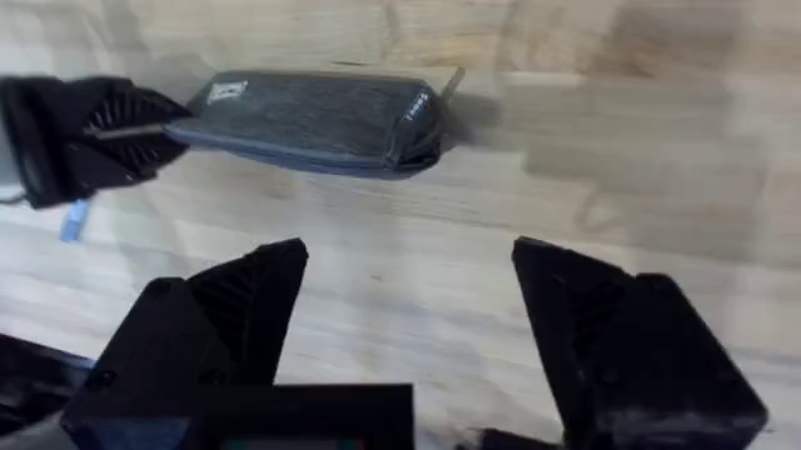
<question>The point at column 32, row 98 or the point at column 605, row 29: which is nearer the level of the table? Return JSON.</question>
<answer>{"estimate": "point at column 605, row 29"}</answer>
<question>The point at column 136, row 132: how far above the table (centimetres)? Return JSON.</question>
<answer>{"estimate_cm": 9.3}</answer>
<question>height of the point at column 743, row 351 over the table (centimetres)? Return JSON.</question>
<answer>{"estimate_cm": 0.0}</answer>
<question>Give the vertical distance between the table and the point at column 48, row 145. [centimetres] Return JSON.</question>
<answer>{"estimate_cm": 13.3}</answer>
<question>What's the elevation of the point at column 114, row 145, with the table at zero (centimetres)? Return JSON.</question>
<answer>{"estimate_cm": 10.4}</answer>
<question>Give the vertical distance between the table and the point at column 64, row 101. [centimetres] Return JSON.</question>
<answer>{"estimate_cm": 11.5}</answer>
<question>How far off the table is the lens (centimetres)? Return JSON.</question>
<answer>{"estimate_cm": 37.5}</answer>
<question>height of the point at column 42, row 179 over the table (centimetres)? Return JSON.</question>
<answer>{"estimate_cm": 14.5}</answer>
